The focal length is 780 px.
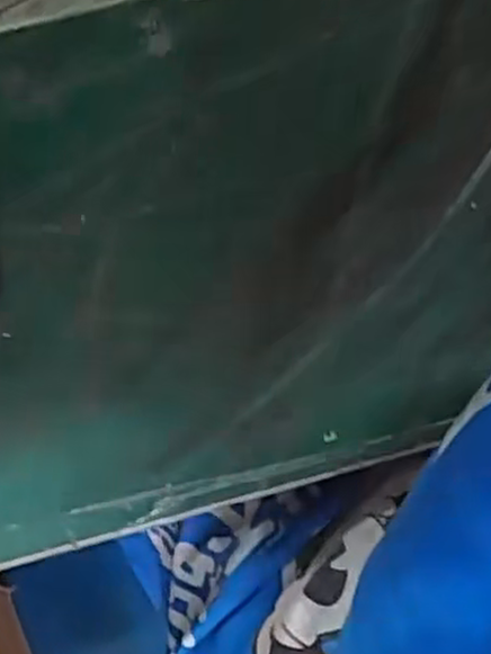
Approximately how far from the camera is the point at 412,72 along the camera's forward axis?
45.3 centimetres

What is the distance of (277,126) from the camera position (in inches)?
17.86

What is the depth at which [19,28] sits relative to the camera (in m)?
0.45

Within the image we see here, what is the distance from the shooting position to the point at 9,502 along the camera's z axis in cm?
36.8

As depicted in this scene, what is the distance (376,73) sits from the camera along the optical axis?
0.46m

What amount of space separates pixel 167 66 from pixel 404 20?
0.14 m

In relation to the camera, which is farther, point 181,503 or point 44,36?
point 44,36

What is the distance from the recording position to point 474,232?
17.87 inches

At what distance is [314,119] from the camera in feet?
1.50

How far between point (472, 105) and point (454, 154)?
2.9cm

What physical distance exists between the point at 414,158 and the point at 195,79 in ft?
0.44

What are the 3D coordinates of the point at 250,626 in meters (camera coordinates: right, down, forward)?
(0.000, 0.161, 0.452)

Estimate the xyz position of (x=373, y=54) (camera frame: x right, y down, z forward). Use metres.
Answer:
(0.073, -0.160, 0.454)

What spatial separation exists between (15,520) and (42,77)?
253mm

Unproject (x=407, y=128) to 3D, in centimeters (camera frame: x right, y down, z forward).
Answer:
(9.1, -11.5, 45.3)

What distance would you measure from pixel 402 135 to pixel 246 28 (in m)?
0.11

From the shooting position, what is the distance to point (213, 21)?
45.4cm

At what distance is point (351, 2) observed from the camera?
46.1 centimetres

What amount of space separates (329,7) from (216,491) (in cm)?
28.7

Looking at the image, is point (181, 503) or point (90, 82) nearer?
point (181, 503)
